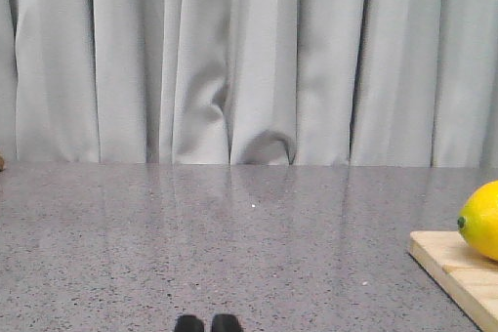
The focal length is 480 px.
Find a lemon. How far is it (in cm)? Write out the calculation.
Pixel: (487, 221)
Edges: (488, 183), (488, 257)
Span in the image = 257 - 183 = 74 px
True span ≈ 5.3 cm
Depth = focal length * true span / span in the image = 480 * 5.3 / 74 = 34.4 cm
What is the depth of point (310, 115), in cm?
71.5
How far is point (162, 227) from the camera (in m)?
0.472
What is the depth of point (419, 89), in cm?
68.5
